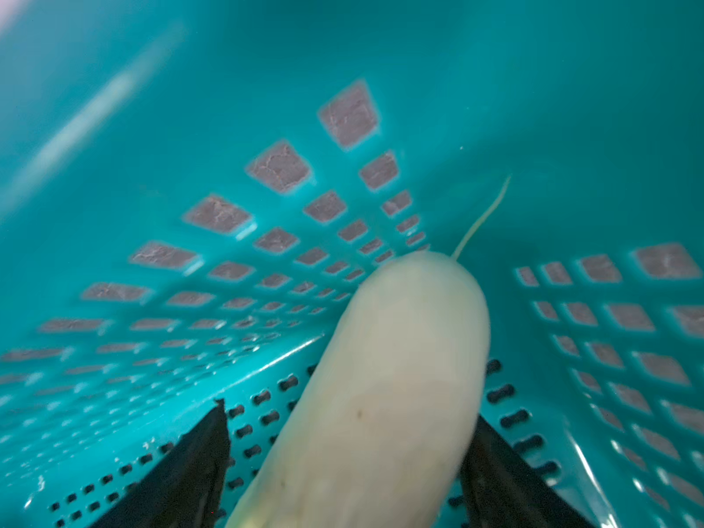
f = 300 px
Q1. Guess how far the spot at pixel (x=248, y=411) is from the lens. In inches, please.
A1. ~5 inches.

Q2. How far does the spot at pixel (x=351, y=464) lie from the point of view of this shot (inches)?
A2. ~3 inches.

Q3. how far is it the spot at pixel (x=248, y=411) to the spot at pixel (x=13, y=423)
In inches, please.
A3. ~3 inches.

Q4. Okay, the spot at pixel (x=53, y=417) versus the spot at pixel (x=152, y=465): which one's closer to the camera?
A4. The spot at pixel (x=53, y=417).

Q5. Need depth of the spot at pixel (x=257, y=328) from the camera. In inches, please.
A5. ~4 inches.

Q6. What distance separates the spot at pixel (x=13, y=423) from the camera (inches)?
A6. ~4 inches.

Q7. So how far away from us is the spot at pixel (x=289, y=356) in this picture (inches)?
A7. ~5 inches.

